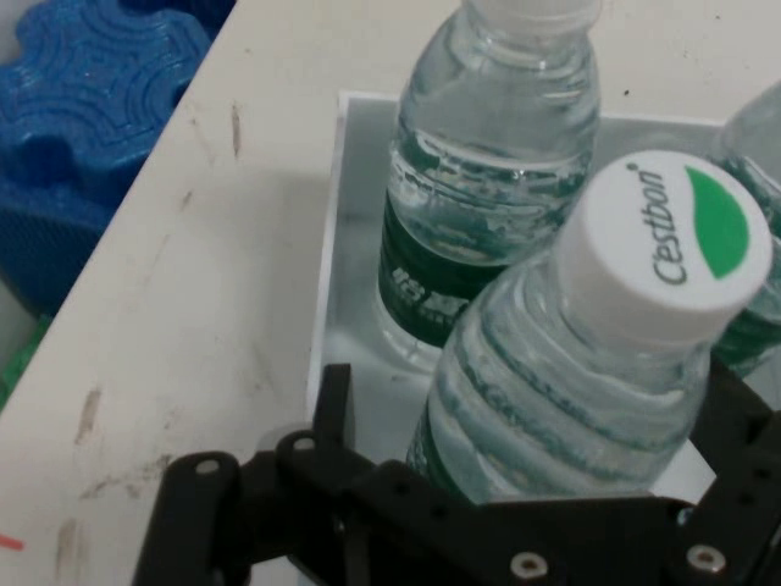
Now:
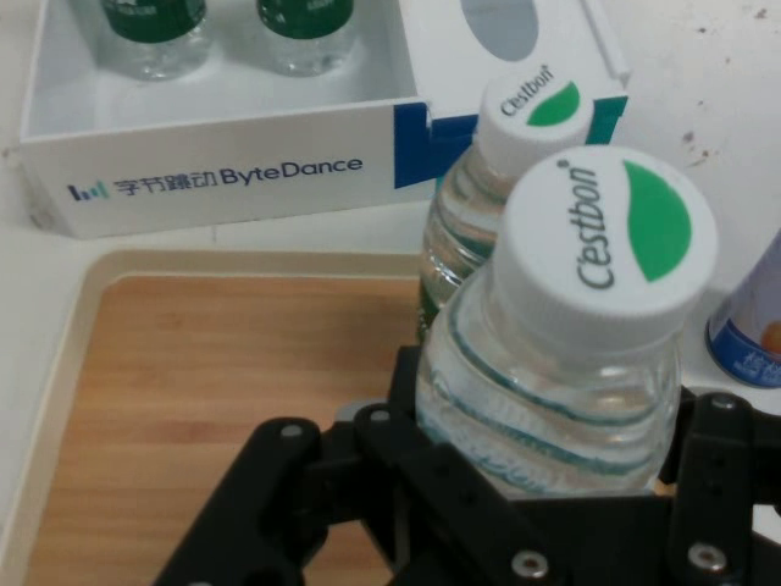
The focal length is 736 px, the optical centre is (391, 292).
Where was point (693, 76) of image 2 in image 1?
out of view
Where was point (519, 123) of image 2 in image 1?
out of view
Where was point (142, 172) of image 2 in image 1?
out of view
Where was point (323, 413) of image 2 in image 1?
out of view
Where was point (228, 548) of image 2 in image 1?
on the gripper
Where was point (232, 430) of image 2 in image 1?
out of view
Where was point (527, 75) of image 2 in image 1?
out of view
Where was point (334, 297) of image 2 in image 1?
out of view
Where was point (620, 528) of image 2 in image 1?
on the gripper
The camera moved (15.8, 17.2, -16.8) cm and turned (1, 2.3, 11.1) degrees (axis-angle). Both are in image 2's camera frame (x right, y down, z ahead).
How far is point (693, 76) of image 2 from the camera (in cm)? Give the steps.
Match in image 1: out of view, so can't triangulate
Estimated depth ≈ 48.4 cm
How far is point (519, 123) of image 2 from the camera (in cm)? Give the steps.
Match in image 1: out of view, so can't triangulate
Estimated depth ≈ 21.3 cm
